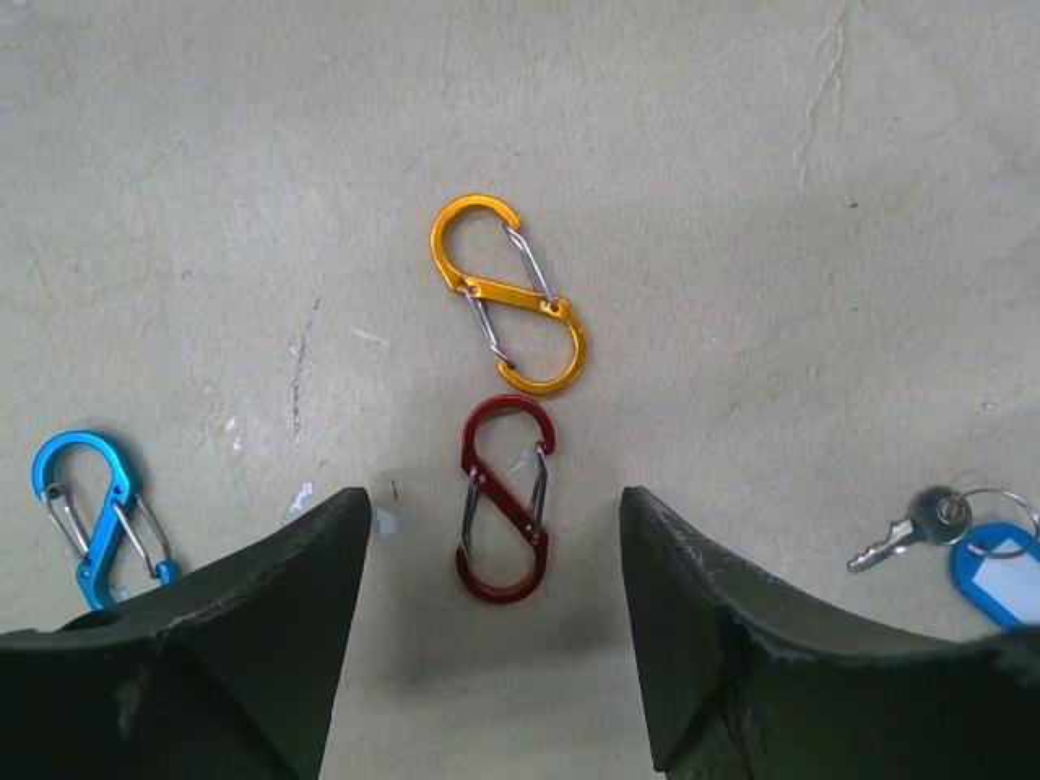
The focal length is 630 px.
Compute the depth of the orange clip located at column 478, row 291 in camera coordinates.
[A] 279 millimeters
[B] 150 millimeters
[B] 150 millimeters
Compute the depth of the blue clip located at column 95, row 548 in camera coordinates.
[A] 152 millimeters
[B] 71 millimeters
[A] 152 millimeters
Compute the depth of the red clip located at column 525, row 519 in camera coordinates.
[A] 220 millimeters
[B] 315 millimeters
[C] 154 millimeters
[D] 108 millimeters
[C] 154 millimeters
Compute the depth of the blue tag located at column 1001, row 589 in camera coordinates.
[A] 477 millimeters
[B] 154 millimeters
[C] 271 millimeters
[B] 154 millimeters
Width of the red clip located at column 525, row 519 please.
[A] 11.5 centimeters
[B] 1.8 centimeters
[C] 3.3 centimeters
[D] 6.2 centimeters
[B] 1.8 centimeters
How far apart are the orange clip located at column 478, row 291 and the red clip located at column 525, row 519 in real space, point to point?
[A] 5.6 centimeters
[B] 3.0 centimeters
[A] 5.6 centimeters
